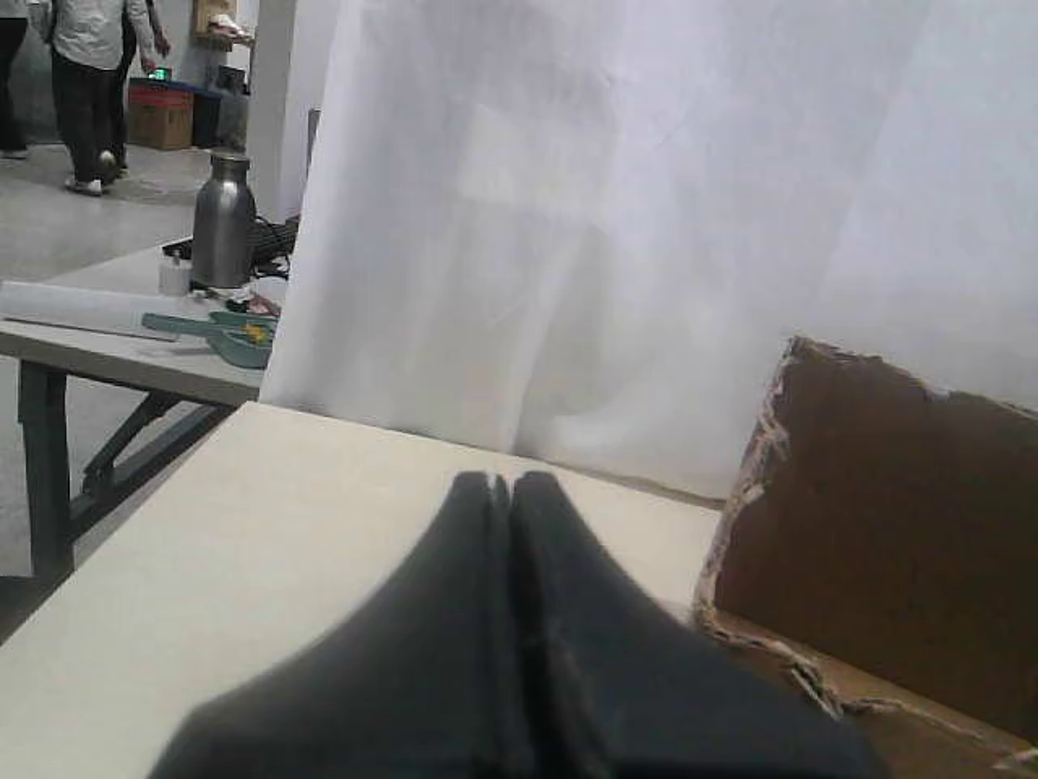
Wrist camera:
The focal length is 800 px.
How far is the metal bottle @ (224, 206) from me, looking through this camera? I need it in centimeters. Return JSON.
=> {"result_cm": 92.1}
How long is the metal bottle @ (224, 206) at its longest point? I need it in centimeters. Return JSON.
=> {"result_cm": 15.5}
